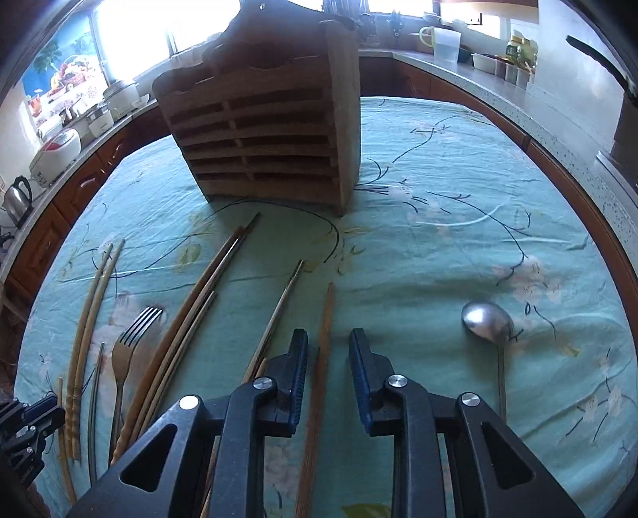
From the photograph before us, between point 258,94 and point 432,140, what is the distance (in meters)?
0.211

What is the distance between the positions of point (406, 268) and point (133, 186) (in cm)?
38.6

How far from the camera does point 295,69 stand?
0.093 m

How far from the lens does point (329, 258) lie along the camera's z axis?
0.497ft

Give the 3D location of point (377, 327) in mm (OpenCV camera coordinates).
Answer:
(27, 29, 123)

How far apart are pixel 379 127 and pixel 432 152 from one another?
81 millimetres

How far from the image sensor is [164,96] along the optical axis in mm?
116

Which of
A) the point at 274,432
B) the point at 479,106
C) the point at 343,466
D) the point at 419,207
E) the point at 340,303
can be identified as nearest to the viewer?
the point at 274,432

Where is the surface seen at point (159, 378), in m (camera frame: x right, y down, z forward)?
(-0.099, 0.064, 0.113)

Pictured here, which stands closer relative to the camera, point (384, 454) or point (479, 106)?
point (384, 454)

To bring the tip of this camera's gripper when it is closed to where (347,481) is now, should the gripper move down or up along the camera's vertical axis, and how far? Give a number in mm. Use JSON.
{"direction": "down", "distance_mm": 58}

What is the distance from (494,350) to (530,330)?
0.032 metres

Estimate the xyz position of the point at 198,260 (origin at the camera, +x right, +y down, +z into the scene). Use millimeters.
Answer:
(-92, -9, 164)

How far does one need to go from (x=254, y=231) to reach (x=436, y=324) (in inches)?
5.38

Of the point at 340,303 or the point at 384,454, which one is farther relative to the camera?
the point at 340,303

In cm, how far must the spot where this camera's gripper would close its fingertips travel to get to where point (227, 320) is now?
5.8

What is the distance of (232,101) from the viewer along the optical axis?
0.116 meters

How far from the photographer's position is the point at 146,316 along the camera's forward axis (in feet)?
0.456

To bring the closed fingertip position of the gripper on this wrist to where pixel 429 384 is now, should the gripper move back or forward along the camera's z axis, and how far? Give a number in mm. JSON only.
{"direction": "back", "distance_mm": 27}

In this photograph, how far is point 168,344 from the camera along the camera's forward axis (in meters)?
0.125

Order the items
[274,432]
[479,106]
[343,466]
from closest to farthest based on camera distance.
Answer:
[274,432], [343,466], [479,106]

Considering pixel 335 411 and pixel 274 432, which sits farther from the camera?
pixel 335 411

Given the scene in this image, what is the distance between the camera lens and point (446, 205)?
0.554 feet

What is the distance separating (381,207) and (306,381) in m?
0.129

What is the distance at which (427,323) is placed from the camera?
0.393 ft

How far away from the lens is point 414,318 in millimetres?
123

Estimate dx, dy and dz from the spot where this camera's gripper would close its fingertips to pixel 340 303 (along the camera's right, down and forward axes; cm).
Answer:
(0.8, -1.9, 0.4)
